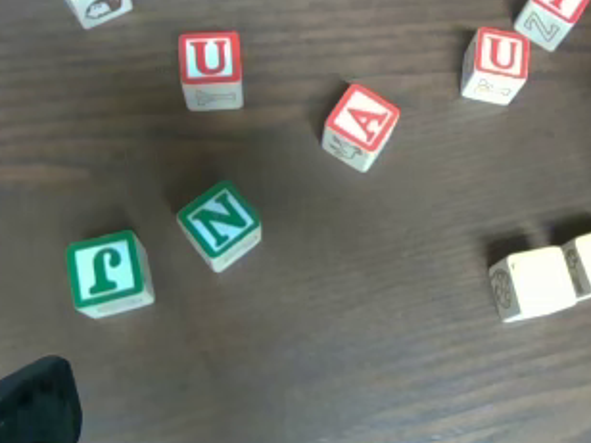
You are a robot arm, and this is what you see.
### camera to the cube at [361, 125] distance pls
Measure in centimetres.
31.0 cm.

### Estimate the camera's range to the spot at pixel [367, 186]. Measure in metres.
0.335 m.

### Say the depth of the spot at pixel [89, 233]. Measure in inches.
12.7 in.

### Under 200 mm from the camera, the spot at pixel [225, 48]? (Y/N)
N.

